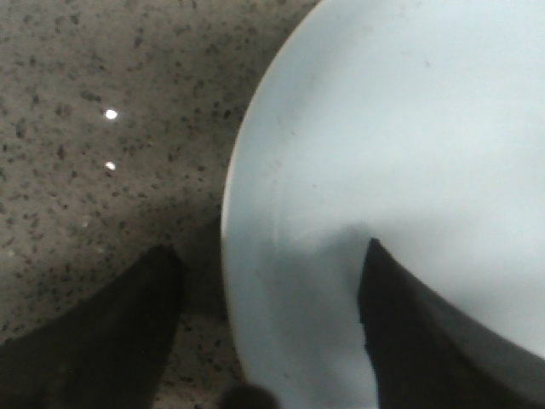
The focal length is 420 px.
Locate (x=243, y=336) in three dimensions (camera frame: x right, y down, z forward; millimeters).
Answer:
(-9, 44, 121)

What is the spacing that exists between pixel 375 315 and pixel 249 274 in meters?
0.037

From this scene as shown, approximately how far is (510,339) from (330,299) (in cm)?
5.8

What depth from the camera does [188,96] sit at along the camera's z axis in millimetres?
131

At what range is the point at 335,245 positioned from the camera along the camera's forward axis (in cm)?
12.8

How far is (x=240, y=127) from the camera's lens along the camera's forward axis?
5.03 inches

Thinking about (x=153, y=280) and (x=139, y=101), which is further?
(x=139, y=101)

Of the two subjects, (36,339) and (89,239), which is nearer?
(36,339)

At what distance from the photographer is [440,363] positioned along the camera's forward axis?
0.076m

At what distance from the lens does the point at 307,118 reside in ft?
0.413

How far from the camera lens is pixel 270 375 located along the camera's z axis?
4.80 inches

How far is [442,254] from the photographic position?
0.131m

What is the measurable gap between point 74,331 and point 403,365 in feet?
0.221

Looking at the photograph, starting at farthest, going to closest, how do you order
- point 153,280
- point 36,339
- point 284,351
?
point 284,351
point 153,280
point 36,339

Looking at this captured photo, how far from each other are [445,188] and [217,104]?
0.251ft

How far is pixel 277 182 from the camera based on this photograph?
0.126 m

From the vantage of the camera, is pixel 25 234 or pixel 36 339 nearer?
pixel 36 339

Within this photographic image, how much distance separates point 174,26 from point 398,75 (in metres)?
0.072

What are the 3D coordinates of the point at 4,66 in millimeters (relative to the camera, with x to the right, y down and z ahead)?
(-82, -37, 129)

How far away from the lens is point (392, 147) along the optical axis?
13.2cm

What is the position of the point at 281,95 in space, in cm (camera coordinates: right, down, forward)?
(0.2, -2.6, 12.0)

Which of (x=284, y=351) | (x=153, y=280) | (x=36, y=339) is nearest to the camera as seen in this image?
(x=36, y=339)

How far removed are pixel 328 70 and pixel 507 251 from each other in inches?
3.13
